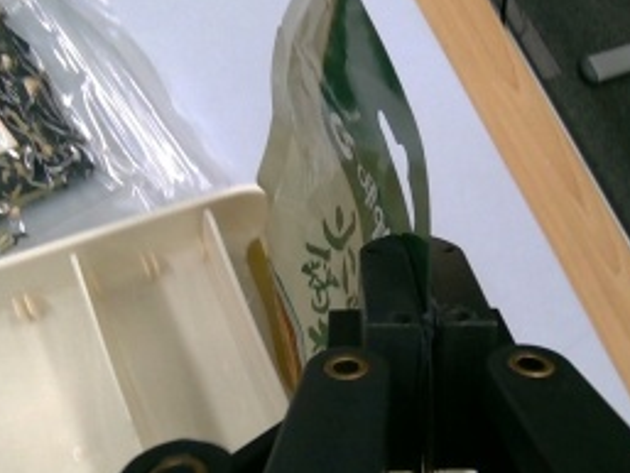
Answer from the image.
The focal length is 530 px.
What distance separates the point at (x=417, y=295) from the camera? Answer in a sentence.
From the viewpoint of this photo, the point at (x=417, y=295) is 85mm away.
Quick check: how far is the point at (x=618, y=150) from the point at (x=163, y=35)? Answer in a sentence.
In the real scene, the point at (x=618, y=150) and the point at (x=163, y=35) are separated by 1276mm, point to point.
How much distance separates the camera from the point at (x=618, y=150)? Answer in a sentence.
In this image, the depth of the point at (x=618, y=150) is roughly 1253mm.
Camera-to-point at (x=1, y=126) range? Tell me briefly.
From the lens, the point at (x=1, y=126) is about 242mm away.
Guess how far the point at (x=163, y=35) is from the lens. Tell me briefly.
The point at (x=163, y=35) sits 289mm from the camera.
